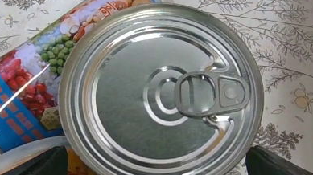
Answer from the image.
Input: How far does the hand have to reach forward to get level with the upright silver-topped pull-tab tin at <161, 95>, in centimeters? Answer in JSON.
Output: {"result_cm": 1.1}
